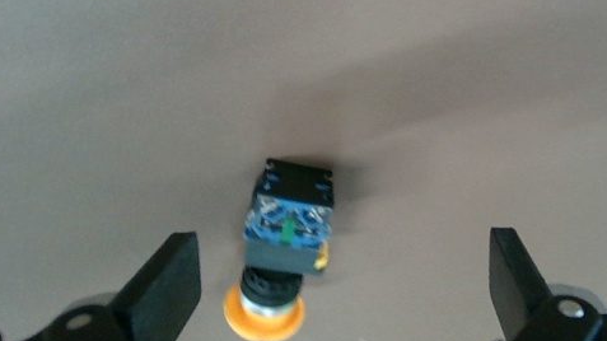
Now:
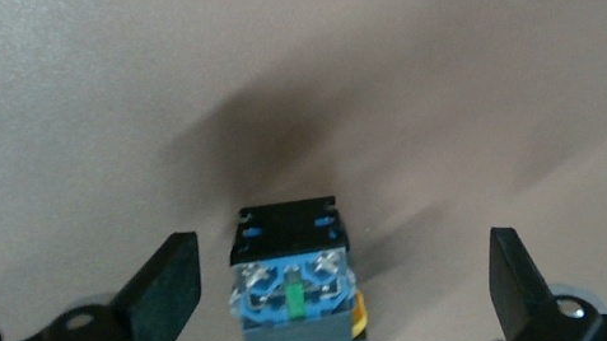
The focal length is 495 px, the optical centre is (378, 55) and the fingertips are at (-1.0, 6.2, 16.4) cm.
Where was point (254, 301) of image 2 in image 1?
[262, 222]
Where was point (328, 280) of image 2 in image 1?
[314, 226]
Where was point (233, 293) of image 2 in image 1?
[251, 211]
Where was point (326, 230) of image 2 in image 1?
[322, 193]
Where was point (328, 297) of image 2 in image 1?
[310, 236]
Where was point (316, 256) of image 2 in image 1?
[310, 207]
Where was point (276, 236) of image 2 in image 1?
[288, 185]
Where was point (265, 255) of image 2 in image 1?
[278, 195]
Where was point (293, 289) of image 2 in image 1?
[289, 224]
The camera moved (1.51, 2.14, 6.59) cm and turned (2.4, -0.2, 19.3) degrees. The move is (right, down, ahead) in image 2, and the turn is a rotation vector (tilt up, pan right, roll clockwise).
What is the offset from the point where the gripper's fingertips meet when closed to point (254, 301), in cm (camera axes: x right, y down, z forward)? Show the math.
In image 1: (262, 222)
Lens distortion: small
Without the rotation = (262, 222) rotated by (-2.4, 0.2, -19.3) degrees = (328, 274)
Parallax in x = 328 − 254 = 74 px
Pixels from centre = 328 − 378 = -50 px
Depth = (focal length × move right − pixels from centre × move ahead) ÷ parallax = (495 × 1.51 − (-50) × 6.59) ÷ 74 = (747.45 − (-329.5)) ÷ 74 = 1076.95 ÷ 74 = 14.6 cm
Right of the camera = (x − centre x) × depth ÷ focal length = (254 − 378) × 14.6 ÷ 495 = -3.7 cm
Down from the camera = (y − centre y) × depth ÷ focal length = (301 − 55) × 14.6 ÷ 495 = 7.3 cm
Offset = (right, down, depth) − fingertips = (-3.7, 7.3, 14.6) − (-1.0, 6.2, 16.4) = (-2.7, 1.1, -1.8) cm
Would closing now pinch that exact spot? maybe
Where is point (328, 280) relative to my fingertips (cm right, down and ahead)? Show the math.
In image 1: (314, 226)
Lens distortion: small
Without the rotation = (314, 226) rotated by (-2.4, 0.2, -19.3) degrees = (379, 261)
Parallax in x = 379 − 328 = 51 px
Pixels from centre = 379 − 378 = 1 px
Depth = (focal length × move right − pixels from centre × move ahead) ÷ parallax = (495 × 1.51 − 1 × 6.59) ÷ 51 = (747.45 − 6.59) ÷ 51 = 740.86 ÷ 51 = 14.5 cm
Right of the camera = (x − centre x) × depth ÷ focal length = (328 − 378) × 14.5 ÷ 495 = -1.5 cm
Down from the camera = (y − centre y) × depth ÷ focal length = (280 − 55) × 14.5 ÷ 495 = 6.6 cm
Offset = (right, down, depth) − fingertips = (-1.5, 6.6, 14.5) − (-1.0, 6.2, 16.4) = (-0.5, 0.4, -1.9) cm
Would closing now pinch that exact spot? yes
